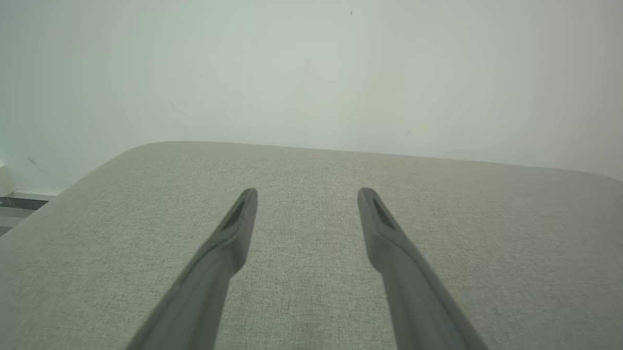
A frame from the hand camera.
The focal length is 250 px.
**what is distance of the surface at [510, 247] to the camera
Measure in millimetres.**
266mm

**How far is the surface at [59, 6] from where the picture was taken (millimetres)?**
501mm

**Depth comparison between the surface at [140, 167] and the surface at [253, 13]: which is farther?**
the surface at [253, 13]

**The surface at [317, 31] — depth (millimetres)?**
548mm

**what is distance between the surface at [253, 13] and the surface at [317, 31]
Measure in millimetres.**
138mm

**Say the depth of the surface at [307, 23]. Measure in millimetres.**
540mm

